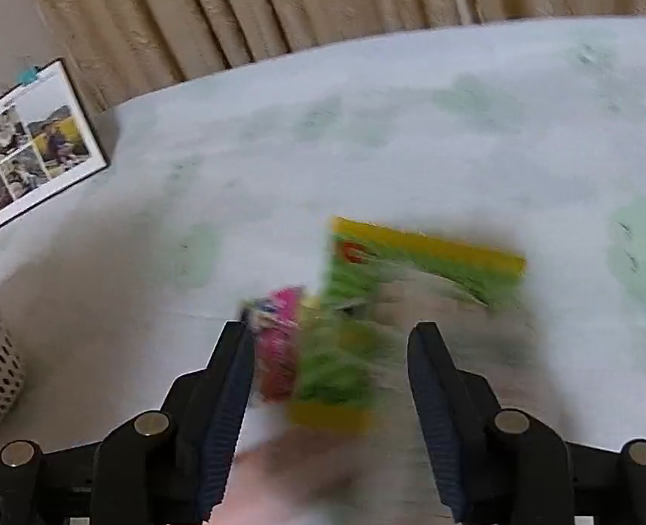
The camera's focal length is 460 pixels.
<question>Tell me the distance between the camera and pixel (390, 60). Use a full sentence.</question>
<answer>The camera sees pixel (390, 60) at a depth of 385 mm.</answer>
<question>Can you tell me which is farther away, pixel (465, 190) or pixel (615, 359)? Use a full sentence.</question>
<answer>Of pixel (465, 190) and pixel (615, 359), the one with the larger depth is pixel (465, 190).</answer>
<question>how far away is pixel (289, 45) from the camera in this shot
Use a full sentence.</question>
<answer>From the look of it, pixel (289, 45) is 856 mm from the camera.</answer>
